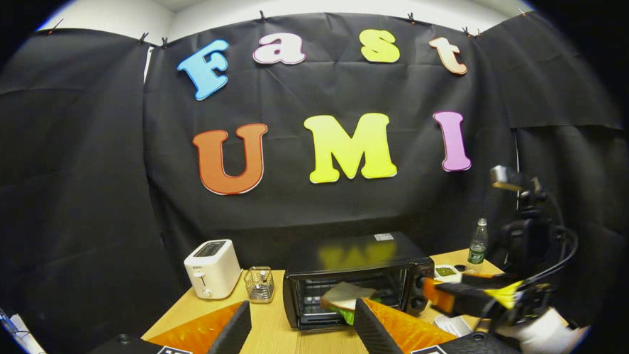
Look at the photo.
| far object the spot at pixel (167, 346) vs the spot at pixel (343, 132) | The spot at pixel (343, 132) |
| viewer distance to the spot at pixel (303, 251) | 0.54 metres |
| distance from camera to the spot at pixel (367, 59) | 0.88 metres |
